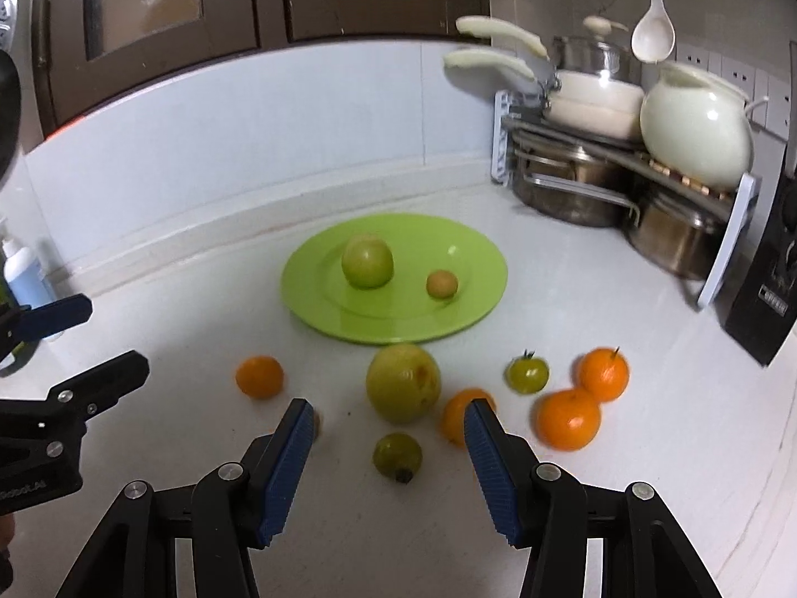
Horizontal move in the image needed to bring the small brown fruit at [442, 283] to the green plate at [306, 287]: left.
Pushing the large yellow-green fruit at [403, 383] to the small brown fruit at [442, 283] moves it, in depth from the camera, farther
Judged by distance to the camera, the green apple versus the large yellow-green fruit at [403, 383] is farther.
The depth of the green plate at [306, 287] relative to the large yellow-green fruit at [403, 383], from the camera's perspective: farther.
